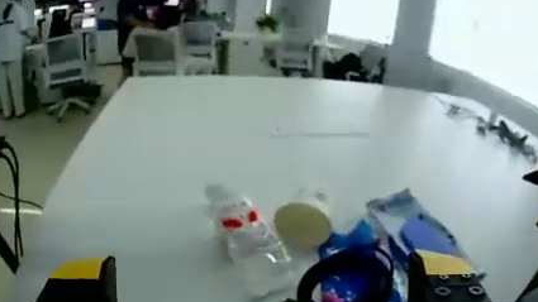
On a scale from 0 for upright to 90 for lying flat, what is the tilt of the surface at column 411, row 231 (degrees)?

84°.

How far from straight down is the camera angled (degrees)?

62°.

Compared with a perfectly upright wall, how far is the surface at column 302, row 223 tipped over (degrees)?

7°.

